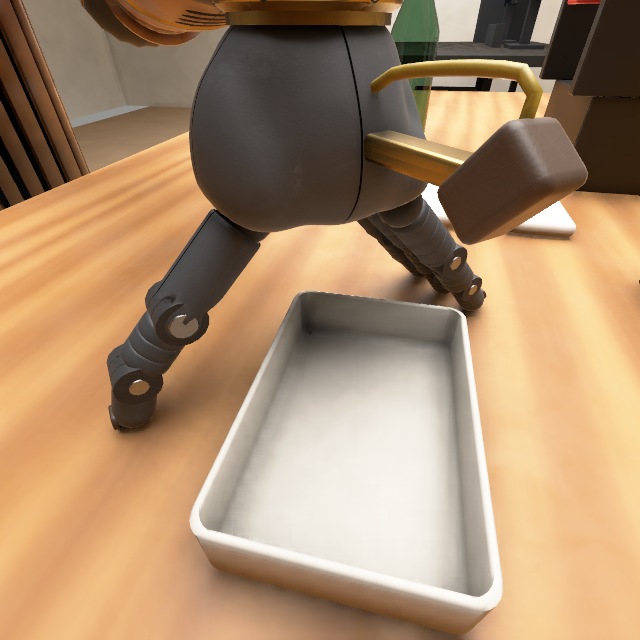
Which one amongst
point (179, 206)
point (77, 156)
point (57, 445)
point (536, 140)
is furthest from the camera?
point (77, 156)

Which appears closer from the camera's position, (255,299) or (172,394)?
(172,394)

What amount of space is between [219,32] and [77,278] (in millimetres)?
5788

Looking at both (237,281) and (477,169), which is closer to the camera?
(477,169)

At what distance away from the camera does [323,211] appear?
124 millimetres

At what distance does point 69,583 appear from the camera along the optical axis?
0.398 ft

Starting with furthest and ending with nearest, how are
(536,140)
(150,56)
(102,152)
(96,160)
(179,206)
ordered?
(150,56) > (102,152) > (96,160) > (179,206) > (536,140)

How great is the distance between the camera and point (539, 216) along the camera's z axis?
31.6 cm

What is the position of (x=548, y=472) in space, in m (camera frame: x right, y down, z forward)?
(0.094, 0.063, 0.150)

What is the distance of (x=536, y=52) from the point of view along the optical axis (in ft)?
6.772

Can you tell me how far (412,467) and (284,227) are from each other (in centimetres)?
10.8

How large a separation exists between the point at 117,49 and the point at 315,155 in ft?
22.311

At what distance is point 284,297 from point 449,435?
13.8 centimetres

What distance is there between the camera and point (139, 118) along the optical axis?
4690 mm

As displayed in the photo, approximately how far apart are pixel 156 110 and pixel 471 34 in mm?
4157

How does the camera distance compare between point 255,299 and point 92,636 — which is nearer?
point 92,636

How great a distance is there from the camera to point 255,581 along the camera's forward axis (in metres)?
0.121

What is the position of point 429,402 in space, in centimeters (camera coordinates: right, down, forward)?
(5.3, 4.0, 17.5)

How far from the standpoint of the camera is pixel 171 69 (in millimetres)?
5043

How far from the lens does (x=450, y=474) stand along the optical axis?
5.75 inches

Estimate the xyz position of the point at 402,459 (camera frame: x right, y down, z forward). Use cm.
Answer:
(3.4, 5.8, 15.2)

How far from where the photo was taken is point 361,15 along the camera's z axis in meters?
0.102

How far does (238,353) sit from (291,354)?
33mm
